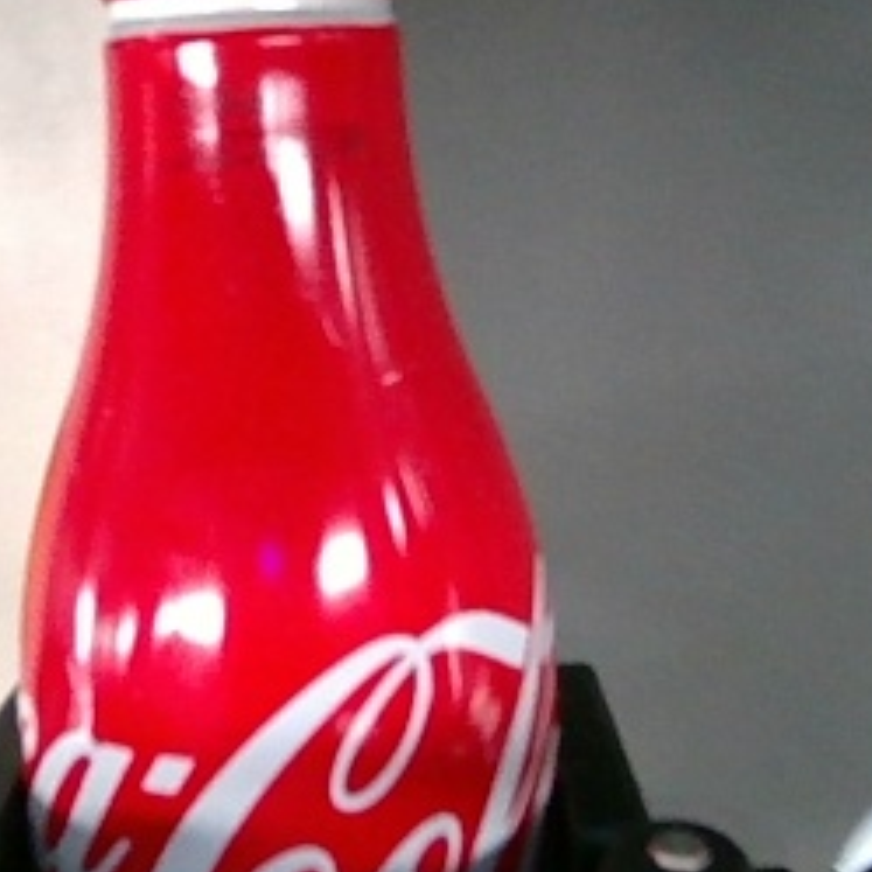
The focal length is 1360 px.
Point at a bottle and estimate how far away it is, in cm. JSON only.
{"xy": [288, 716], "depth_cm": 10.4}
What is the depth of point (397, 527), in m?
0.107
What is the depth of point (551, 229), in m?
0.310
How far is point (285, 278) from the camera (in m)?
0.108
